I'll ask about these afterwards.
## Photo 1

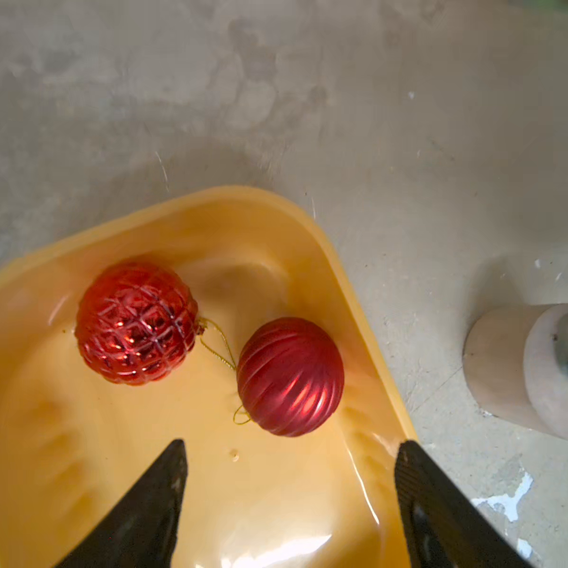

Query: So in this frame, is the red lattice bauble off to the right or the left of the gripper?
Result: left
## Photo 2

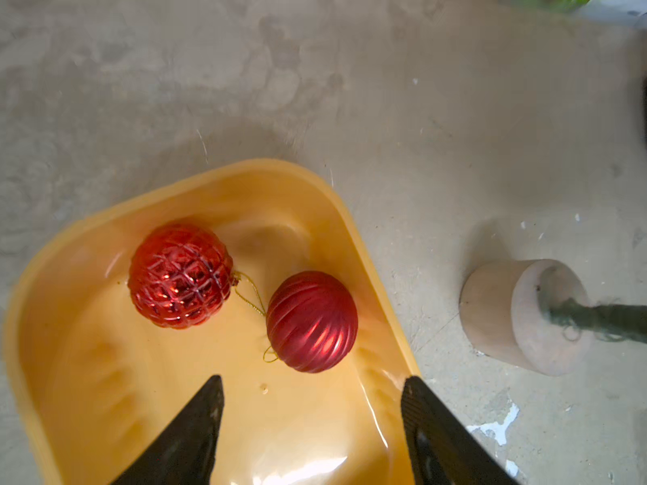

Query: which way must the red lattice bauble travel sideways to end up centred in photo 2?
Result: right
